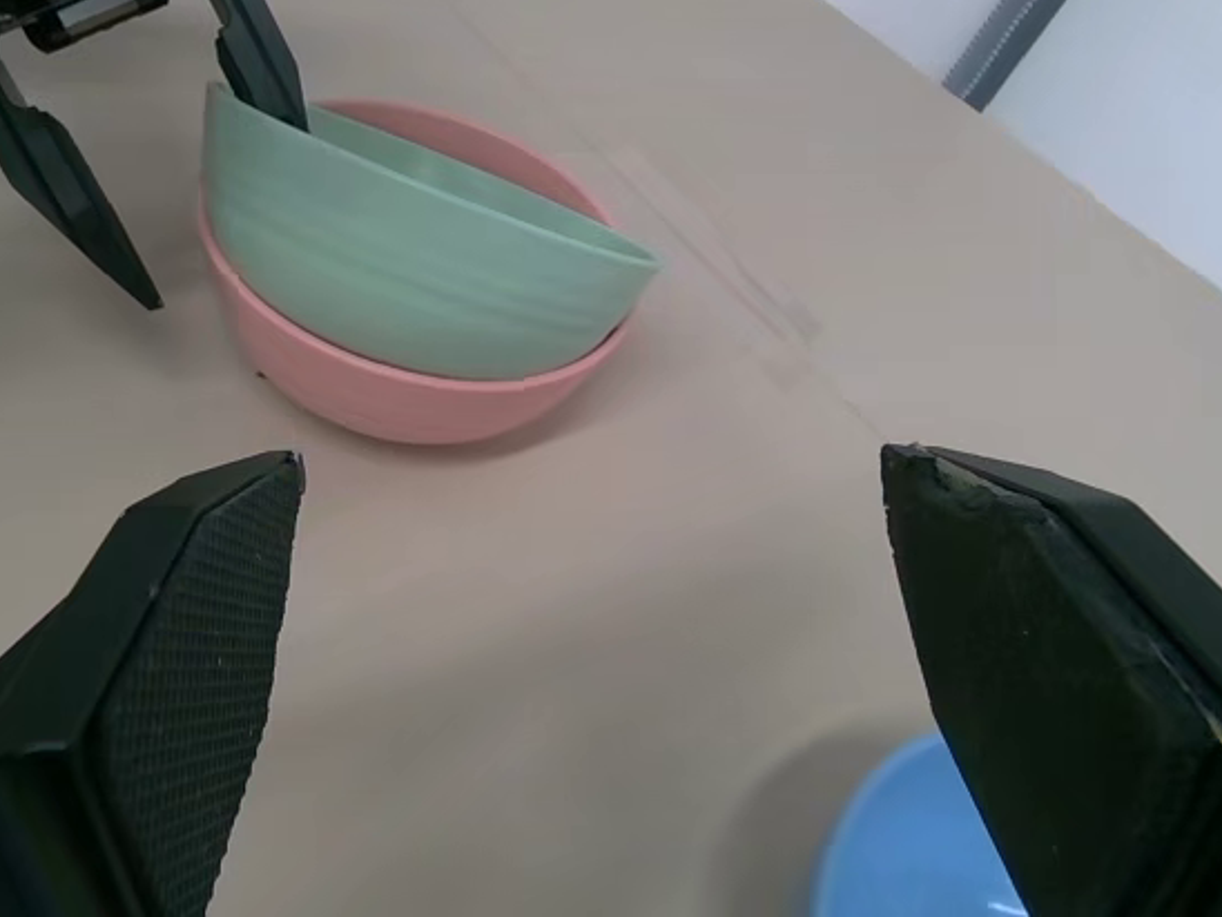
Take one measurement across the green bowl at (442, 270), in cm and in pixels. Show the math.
Actual span ≈ 12.3 cm
Edges: (205, 174), (606, 337)
Span in pixels = sqrt((606 - 205)^2 + (337 - 174)^2) = 433 px
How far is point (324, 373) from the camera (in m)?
0.246
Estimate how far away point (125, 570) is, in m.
0.069
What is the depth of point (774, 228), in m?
0.457
